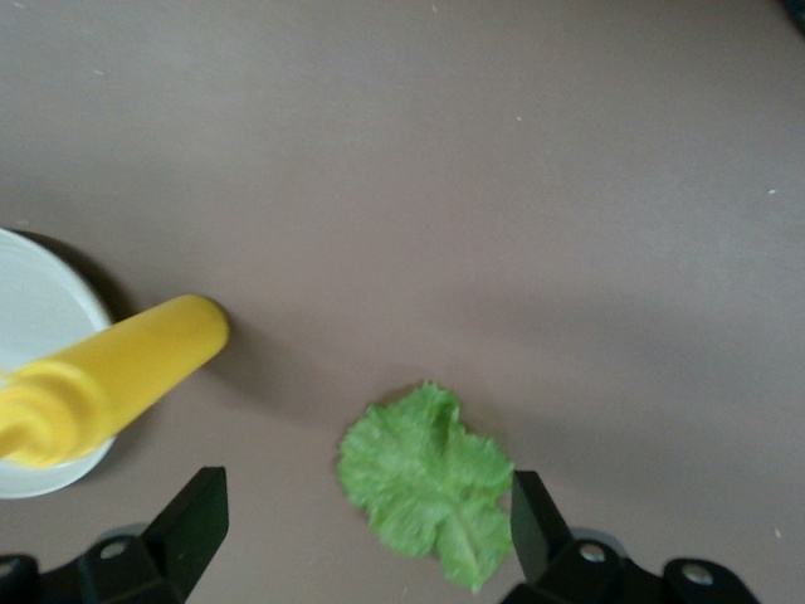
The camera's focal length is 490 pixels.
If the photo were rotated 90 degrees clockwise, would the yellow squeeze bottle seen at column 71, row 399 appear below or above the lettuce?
above
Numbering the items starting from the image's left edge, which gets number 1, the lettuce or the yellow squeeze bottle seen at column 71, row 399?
the yellow squeeze bottle
